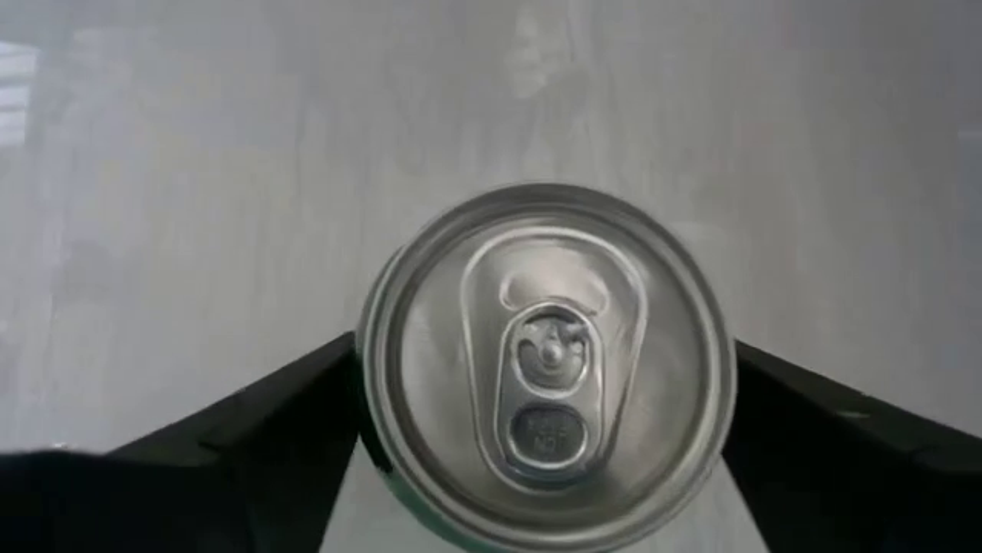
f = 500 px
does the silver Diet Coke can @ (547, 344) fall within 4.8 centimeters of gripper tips Yep.
